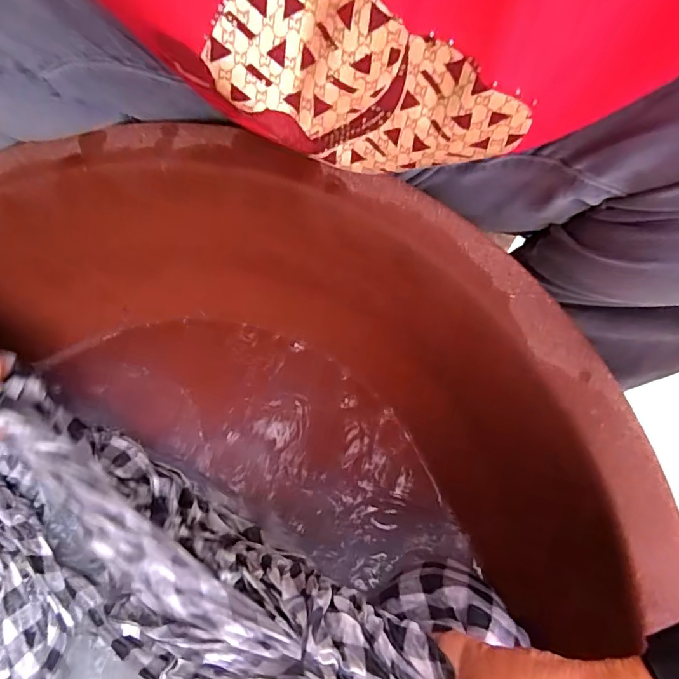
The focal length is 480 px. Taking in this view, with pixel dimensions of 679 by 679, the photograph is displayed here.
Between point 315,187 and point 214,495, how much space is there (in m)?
0.274

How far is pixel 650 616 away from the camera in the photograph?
0.860 feet

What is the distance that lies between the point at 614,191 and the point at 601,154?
2.2 cm

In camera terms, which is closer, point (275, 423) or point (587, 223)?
point (587, 223)

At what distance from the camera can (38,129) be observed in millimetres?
346

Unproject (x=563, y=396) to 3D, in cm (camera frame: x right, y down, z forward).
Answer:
(13.4, 3.9, 31.0)

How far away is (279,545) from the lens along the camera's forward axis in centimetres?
39.1

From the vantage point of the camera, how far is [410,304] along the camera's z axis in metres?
0.387

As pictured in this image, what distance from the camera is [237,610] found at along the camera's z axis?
30.2 cm

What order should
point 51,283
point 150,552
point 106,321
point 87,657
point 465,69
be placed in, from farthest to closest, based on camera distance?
1. point 106,321
2. point 51,283
3. point 87,657
4. point 150,552
5. point 465,69

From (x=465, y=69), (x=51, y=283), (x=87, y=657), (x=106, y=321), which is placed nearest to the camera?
(x=465, y=69)

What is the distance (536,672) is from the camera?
0.707 ft

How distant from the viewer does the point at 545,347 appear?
0.318 meters

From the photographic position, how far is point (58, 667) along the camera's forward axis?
13.17 inches

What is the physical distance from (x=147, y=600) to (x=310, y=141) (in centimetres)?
35.0

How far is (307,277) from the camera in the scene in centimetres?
43.0

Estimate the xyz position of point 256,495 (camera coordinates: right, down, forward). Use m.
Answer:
(-0.079, 0.149, 0.426)

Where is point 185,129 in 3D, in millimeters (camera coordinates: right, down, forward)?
(-118, -151, 378)

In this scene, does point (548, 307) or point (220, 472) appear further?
point (220, 472)

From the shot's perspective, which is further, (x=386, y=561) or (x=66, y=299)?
(x=66, y=299)

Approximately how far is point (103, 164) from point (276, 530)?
0.324 m

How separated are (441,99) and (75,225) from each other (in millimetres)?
323

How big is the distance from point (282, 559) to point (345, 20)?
323mm
